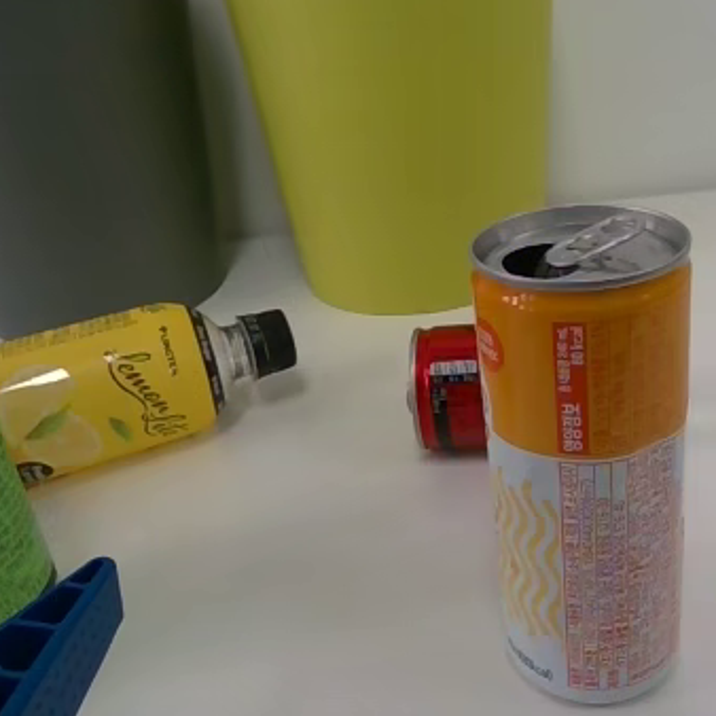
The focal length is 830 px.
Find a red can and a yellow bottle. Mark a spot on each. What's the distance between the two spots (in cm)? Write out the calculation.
Red can: at (450, 388), depth: about 33.1 cm
Yellow bottle: at (117, 388), depth: about 35.7 cm
Offset in the image plane: about 14.2 cm
Depth offset = 35.7 - 33.1 = 2.6 cm
Straight-line distance = sqrt(offset in the image plane^2 + depth offset^2) = sqrt(14.2^2 + 2.6^2) = 14.4 cm
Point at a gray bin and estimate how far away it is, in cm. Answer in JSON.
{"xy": [60, 117], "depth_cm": 44.5}
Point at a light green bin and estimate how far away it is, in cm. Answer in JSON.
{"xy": [392, 79], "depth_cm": 42.3}
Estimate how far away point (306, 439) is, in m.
0.384
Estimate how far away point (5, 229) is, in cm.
47.2
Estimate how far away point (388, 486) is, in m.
0.344
